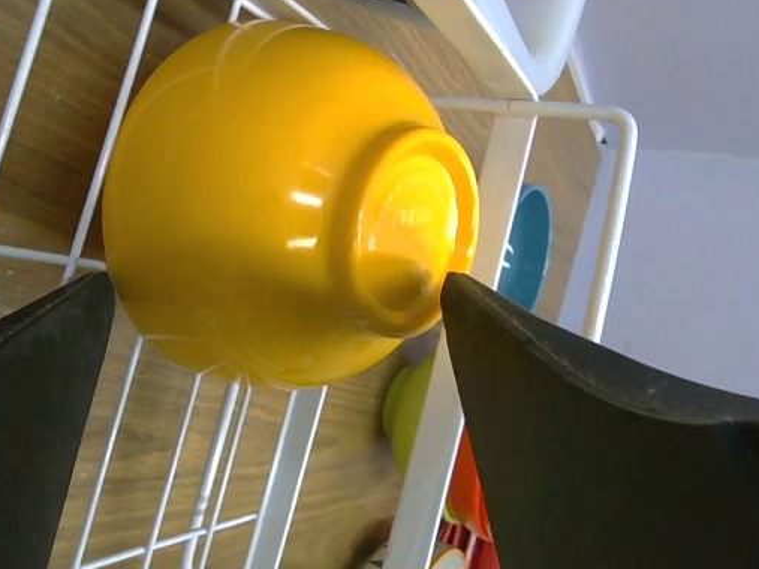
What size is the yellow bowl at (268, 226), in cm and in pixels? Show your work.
Actual size ~ 9.8 cm
Edge pixels: (107, 169), (474, 245)
Size in the image = sqrt((474 - 107)**2 + (245 - 169)**2) = 375 px
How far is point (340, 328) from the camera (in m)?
0.14
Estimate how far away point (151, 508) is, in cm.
23.9
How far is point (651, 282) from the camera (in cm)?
70.4
